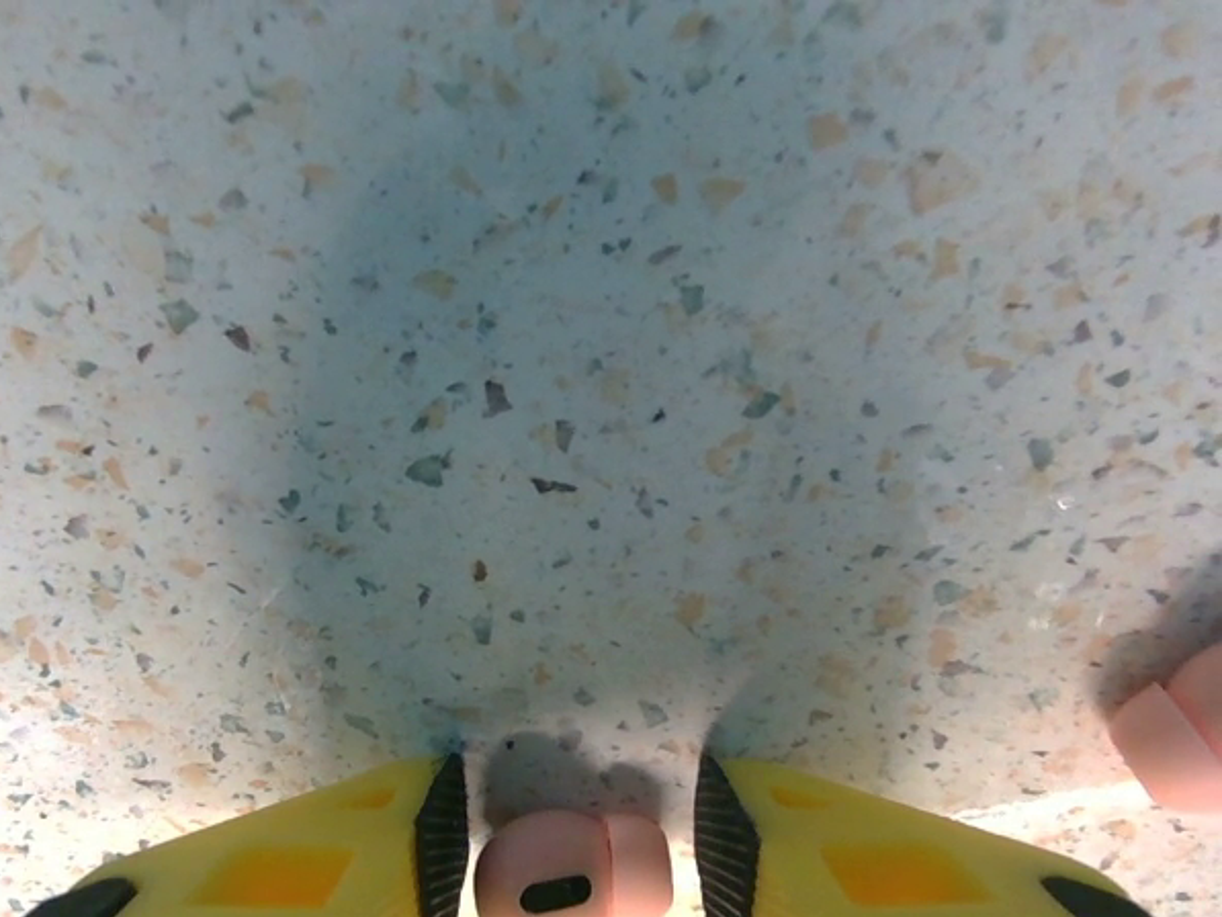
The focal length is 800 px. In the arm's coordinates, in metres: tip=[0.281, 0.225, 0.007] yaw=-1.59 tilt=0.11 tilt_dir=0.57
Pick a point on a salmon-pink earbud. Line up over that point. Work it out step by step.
Salmon-pink earbud: at (568, 881)
Where the gripper would land: (581, 797)
Gap right in the image ~ -0.001 m
Gap up in the image ~ -0.001 m
Image right, in the arm's axes = (cos(yaw), sin(yaw)) = (cos(-1.59), sin(-1.59)) = (-0.019, -1.000)
Image up, in the arm's axes = (-sin(yaw), cos(yaw)) = (1.000, -0.019)
Move = gap right * image right + gap up * image up = -0.001 * (-0.019, -1.000) + (-0.001) * (1.000, -0.019) = (-0.001, 0.001) m
Goal = tip + move = (0.281, 0.225) + (-0.001, 0.001) = (0.280, 0.226) m
Distance to move = sqrt((-0.001)**2 + 0.001**2) = 0.001 m
Lined up before moving (within 0.02 m)? 0.001 < 0.02, so yes
